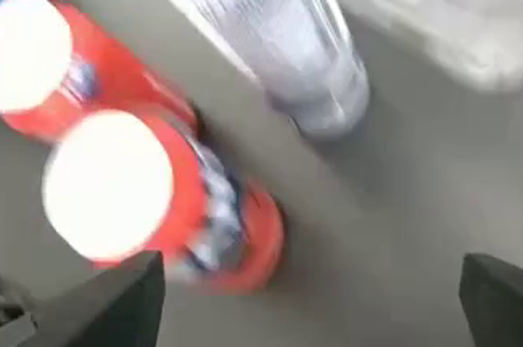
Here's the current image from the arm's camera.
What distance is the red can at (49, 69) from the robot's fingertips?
18.4 centimeters
